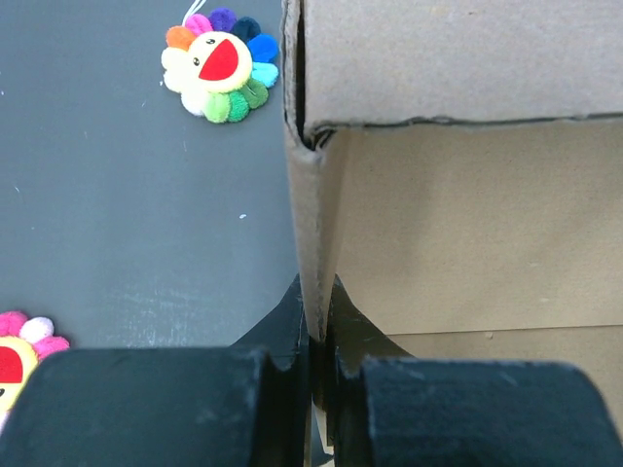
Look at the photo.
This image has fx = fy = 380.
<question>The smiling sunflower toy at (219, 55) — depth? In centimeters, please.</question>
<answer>23.0 centimeters from the camera.</answer>
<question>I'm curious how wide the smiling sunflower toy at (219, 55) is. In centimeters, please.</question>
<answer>My estimate is 6.8 centimeters.</answer>
